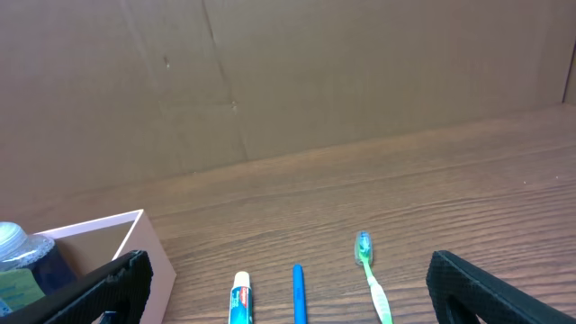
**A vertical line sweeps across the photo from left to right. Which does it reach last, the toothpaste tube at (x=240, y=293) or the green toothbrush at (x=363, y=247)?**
The green toothbrush.

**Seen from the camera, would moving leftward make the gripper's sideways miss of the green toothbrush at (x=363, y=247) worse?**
Yes.

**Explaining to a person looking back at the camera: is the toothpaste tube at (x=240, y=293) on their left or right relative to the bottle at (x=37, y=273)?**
Left.

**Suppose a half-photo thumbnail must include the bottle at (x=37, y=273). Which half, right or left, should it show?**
Left.

